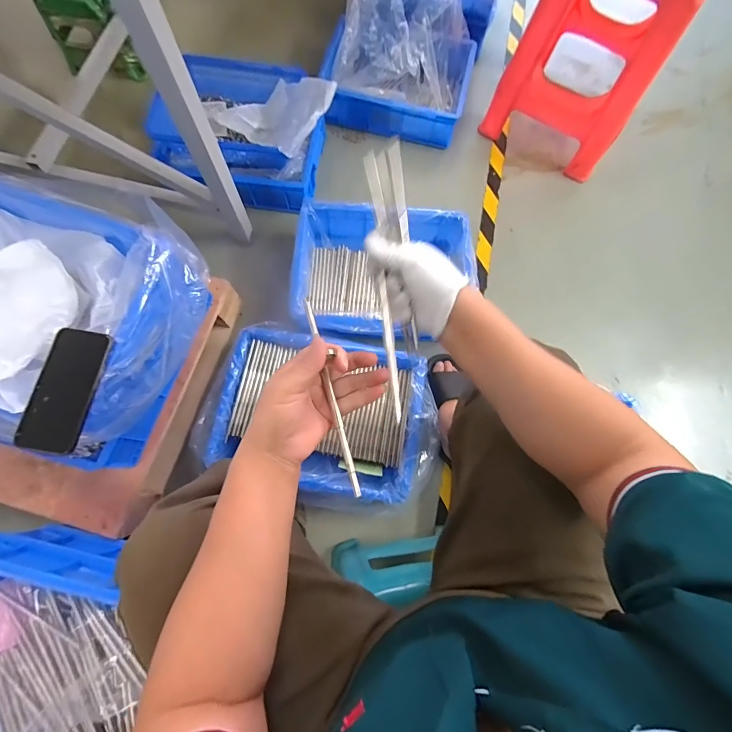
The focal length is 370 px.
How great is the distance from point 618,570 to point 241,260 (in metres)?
1.06

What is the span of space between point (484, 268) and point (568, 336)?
399 millimetres

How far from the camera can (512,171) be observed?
1135 mm

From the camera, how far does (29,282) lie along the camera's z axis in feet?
1.79

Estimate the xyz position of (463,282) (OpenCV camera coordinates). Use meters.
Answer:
(0.095, -0.082, 0.360)

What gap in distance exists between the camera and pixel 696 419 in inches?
42.09

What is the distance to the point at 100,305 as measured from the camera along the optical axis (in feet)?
1.81

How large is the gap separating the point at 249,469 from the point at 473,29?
4.989 ft

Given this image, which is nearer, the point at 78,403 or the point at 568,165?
the point at 78,403

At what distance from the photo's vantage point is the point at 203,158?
2.337ft

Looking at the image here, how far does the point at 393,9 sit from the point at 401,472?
1.23 meters

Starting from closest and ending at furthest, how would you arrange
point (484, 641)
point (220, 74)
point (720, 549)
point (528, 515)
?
point (720, 549) → point (484, 641) → point (528, 515) → point (220, 74)

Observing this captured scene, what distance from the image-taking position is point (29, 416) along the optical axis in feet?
1.56

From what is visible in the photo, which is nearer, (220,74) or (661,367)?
(220,74)

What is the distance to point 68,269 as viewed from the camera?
1.936ft

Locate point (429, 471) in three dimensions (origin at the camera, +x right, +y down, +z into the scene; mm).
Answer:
(127, 212, 746)

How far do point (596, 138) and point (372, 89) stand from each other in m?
0.66

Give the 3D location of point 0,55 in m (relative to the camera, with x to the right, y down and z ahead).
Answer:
(-1.277, -1.086, 1.294)

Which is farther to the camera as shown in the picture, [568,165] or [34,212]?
[568,165]

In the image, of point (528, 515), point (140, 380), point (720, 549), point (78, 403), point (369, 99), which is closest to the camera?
point (720, 549)

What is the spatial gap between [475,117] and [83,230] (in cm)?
128.1

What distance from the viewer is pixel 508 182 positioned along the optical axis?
45.67 inches

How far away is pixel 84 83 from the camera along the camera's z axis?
3.048 feet
